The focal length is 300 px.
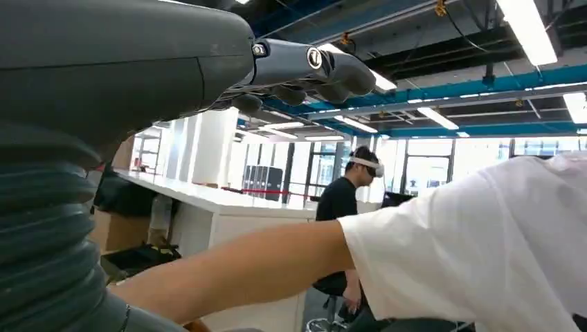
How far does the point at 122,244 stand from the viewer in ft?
3.16

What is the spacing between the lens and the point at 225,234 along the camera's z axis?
448 mm
